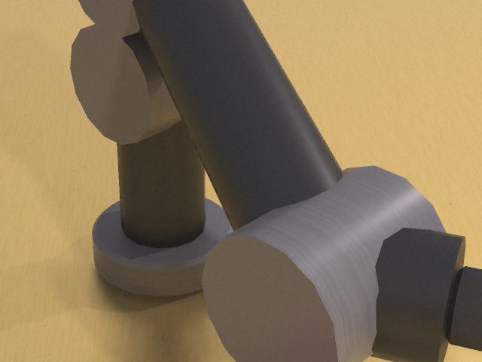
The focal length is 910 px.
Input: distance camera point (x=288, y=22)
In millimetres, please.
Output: about 1367 millimetres
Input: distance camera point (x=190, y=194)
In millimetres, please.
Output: about 770 millimetres
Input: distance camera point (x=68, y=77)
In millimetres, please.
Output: about 1177 millimetres
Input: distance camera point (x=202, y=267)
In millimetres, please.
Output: about 776 millimetres
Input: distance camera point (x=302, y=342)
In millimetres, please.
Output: about 470 millimetres
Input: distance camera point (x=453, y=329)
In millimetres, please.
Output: about 477 millimetres
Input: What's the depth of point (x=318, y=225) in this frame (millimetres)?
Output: about 477 millimetres
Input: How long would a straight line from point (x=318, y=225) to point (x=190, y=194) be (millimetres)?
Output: about 304 millimetres
